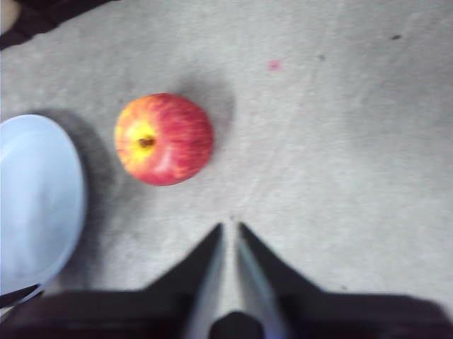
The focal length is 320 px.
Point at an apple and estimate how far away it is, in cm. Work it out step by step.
Position in the image: (164, 135)
Edge pixels: (116, 147), (213, 131)
Span in the image = √((213 - 116)² + (147 - 131)²) = 98 px
Actual span ≈ 7.7 cm
Distance from the camera = focal length × actual span / span in the image = 320 × 7.7 / 98 = 25.1 cm
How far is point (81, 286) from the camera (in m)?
0.348
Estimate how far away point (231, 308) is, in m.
0.283
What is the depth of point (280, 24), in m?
0.265
